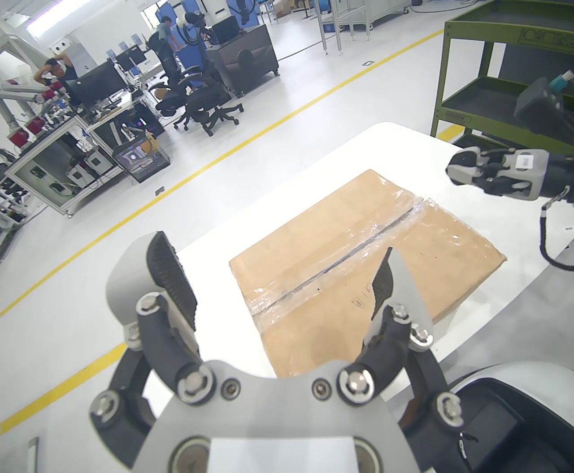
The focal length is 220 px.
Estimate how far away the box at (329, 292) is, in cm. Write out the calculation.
Real size ≈ 31.5 cm
Endpoints: (261, 337), (450, 214)
Size in the image = √((450 - 261)² + (337 - 214)²) = 225 px
Depth = focal length × real size / size in the image = 220 × 31.5 / 225 = 30.8 cm
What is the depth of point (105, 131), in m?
2.492
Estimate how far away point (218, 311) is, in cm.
50.2
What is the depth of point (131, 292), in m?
0.088
